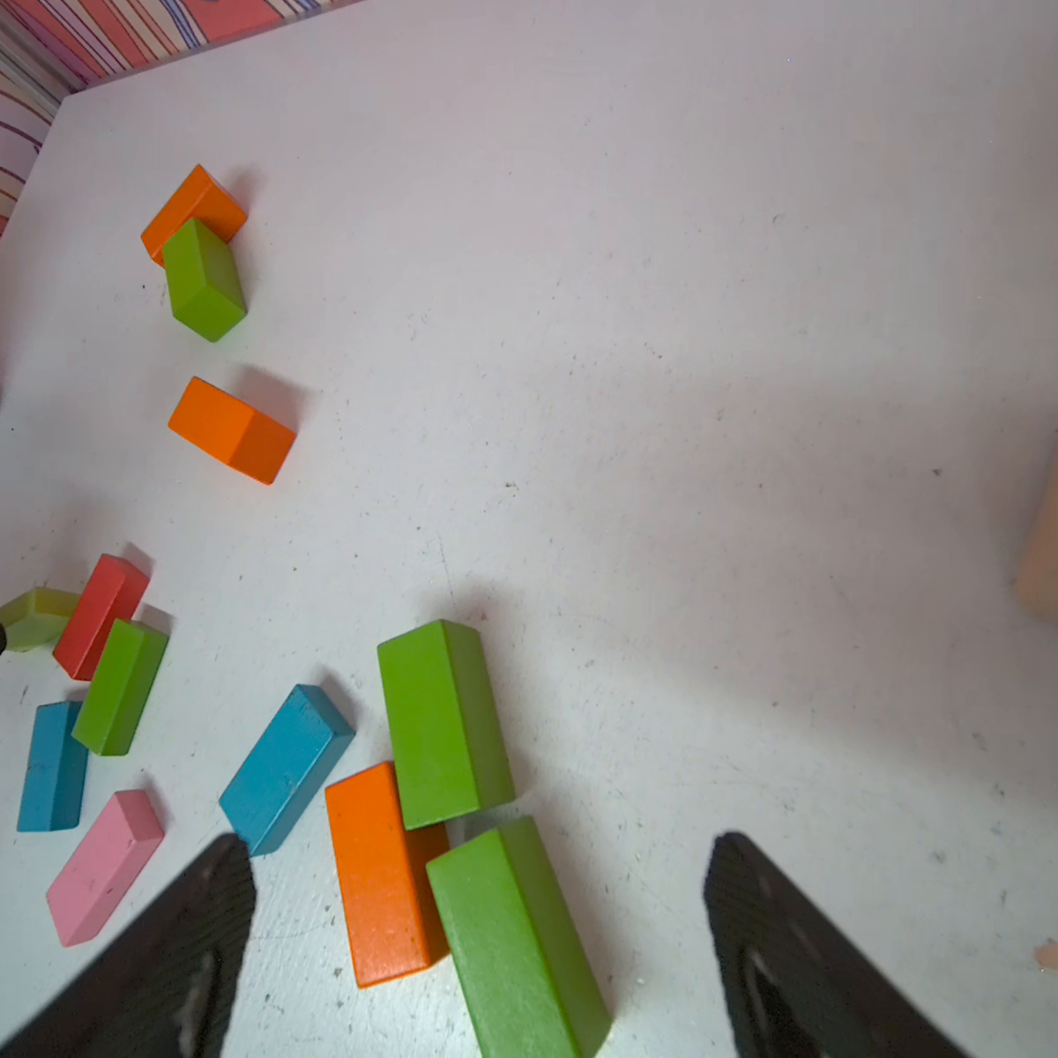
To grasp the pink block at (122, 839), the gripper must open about 0.03 metres.
